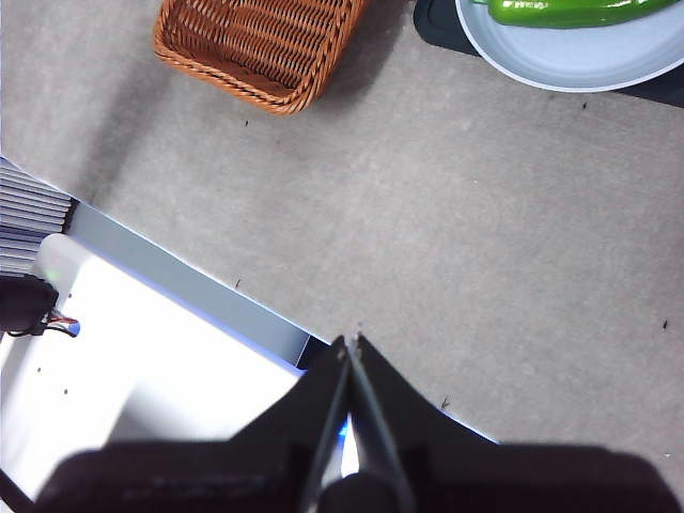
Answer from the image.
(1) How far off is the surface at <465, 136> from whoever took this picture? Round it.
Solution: 15 inches.
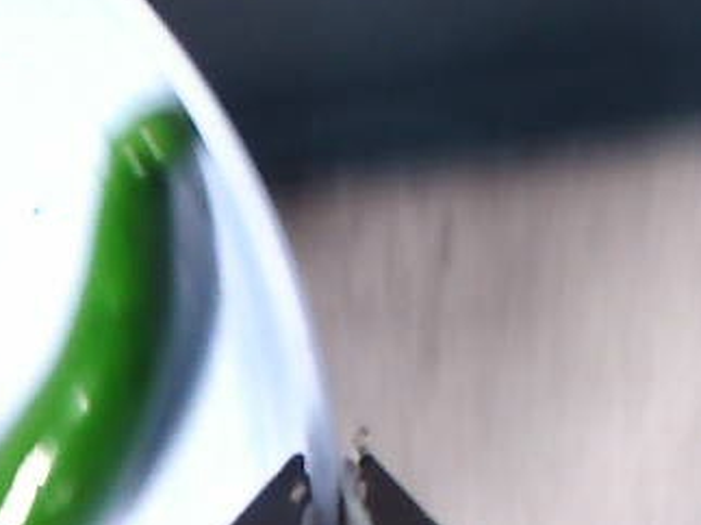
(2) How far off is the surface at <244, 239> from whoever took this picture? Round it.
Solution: 6 inches.
